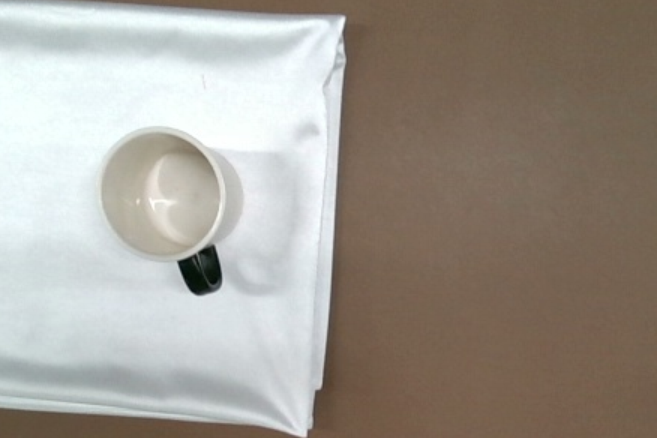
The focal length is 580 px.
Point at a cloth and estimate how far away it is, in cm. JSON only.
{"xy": [8, 300], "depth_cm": 51.1}
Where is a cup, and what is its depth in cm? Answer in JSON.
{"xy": [171, 195], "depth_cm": 49.7}
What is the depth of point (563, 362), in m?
0.513
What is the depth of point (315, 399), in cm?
52.3
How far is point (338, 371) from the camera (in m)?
0.519
